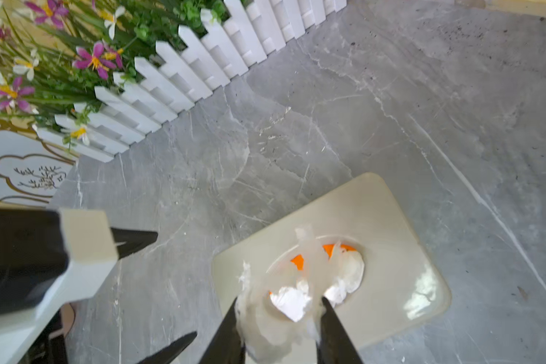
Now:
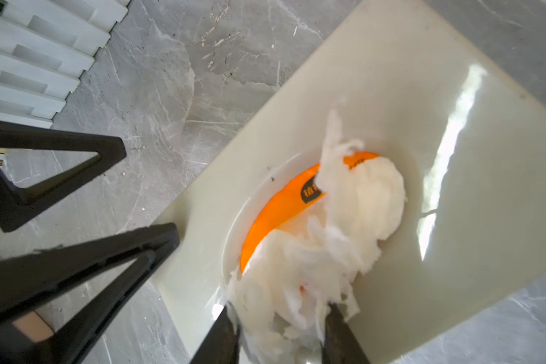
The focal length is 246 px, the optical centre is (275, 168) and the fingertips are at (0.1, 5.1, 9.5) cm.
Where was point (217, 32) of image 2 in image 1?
[272, 130]
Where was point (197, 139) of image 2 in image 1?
[240, 195]
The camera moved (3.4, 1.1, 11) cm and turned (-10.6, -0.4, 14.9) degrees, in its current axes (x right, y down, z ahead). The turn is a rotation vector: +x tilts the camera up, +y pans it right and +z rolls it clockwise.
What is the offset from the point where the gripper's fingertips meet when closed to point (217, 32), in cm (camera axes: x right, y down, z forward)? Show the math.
Match in image 1: (272, 130)
Lens distortion: small, but non-square pixels can throw off triangulation
Estimated depth ≈ 24.6 cm
Right of the camera ≈ -5.8 cm
Down from the camera ≈ -12.7 cm
From the fingertips = (right, down, depth) - fingertips = (-5.8, -12.7, 24.6) - (0.1, 5.1, 9.5) = (-5.9, -17.8, 15.1) cm
Between the fingers? no
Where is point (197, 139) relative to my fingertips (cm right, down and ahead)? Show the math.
Match in image 1: (240, 195)
Lens distortion: small
Corrected for the turn = (240, 195) rotated by (10.6, 0.4, -14.9) degrees = (244, 158)
Disparity in x = 244 - 197 = 47 px
Pixels from centre = 244 - 275 = -31 px
Depth = (focal length * move right - pixels from centre * move ahead) / disparity = (246 * 3.4 - (-31) * 11) / 47 = (836.4 - (-341)) / 47 = 1177.4 / 47 = 25.1 cm
Right of the camera ≈ -8.0 cm
Down from the camera ≈ -2.8 cm
From the fingertips = (right, down, depth) - fingertips = (-8.0, -2.8, 25.1) - (0.1, 5.1, 9.5) = (-8.1, -7.9, 15.6) cm
Between the fingers? no
